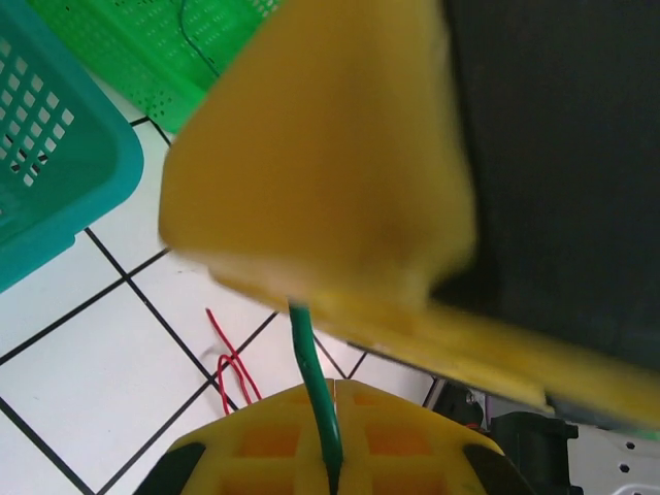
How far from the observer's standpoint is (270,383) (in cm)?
34.6

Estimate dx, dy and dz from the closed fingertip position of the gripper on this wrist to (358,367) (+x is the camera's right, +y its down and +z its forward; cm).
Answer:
(2.9, 8.5, 32.0)

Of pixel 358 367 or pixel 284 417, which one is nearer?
pixel 284 417

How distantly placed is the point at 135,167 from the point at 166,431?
0.604 ft

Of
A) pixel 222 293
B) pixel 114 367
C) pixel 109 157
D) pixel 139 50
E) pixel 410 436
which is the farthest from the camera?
pixel 222 293

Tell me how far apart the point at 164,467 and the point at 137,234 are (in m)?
0.282

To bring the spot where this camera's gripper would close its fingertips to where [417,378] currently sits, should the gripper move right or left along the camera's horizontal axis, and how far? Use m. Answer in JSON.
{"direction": "right", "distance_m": 0.101}

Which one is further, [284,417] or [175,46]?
[175,46]

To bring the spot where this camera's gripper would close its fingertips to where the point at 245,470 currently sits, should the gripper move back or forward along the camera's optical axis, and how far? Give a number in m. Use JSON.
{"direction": "back", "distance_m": 0.035}

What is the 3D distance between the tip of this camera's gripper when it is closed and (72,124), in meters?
0.210

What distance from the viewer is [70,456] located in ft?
0.805

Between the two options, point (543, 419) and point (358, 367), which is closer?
point (543, 419)

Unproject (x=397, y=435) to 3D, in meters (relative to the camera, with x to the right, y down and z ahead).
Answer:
(0.012, 0.033, 0.072)

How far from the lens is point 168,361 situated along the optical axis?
0.978 feet

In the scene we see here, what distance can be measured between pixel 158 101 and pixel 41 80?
103mm

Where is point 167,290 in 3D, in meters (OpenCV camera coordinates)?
(-0.123, 0.031, 0.313)

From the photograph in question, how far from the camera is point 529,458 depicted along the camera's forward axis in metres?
0.340

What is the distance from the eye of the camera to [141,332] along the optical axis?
0.292m

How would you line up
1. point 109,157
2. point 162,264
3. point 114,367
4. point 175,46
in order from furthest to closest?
1. point 175,46
2. point 162,264
3. point 114,367
4. point 109,157

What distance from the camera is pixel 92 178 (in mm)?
214

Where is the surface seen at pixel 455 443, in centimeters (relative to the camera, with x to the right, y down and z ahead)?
(2.0, 3.1, 6.4)

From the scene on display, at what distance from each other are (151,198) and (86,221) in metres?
0.138

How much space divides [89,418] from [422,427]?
263 millimetres

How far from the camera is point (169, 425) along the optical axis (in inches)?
11.25

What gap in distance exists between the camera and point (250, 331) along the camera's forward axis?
1.139ft

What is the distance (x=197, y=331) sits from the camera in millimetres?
318

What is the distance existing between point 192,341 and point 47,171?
15.2 cm
